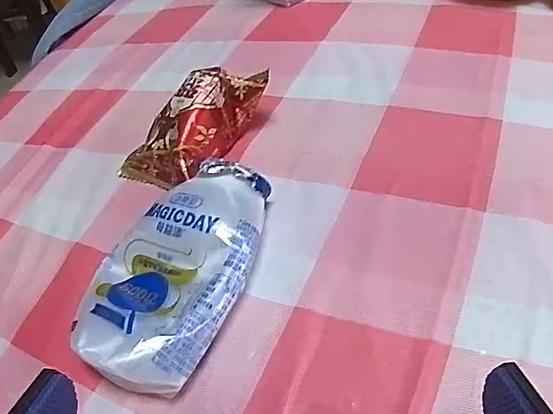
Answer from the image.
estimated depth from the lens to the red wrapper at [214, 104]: 9 inches
